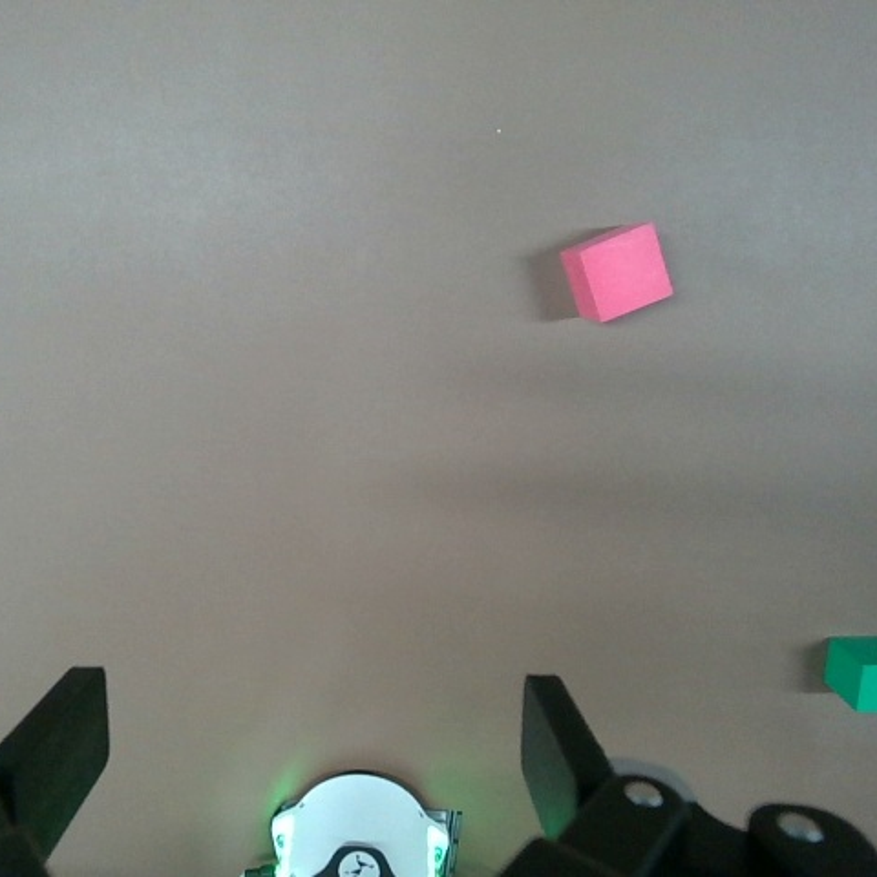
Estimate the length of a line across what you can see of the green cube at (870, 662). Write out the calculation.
Real size: about 7.0 cm
Edges: (870, 636), (870, 711)
Apparent size = 711 - 636 = 75 px
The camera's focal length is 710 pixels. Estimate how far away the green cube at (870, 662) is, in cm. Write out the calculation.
Distance = focal length * real size / apparent size = 710 * 7.0 / 75 = 66.3 cm
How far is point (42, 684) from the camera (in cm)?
73.1
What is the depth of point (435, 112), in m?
0.58
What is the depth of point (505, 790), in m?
0.74
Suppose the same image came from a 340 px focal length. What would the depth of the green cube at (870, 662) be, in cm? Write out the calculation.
Distance = focal length * real size / apparent size = 340 * 7.0 / 75 = 31.7 cm
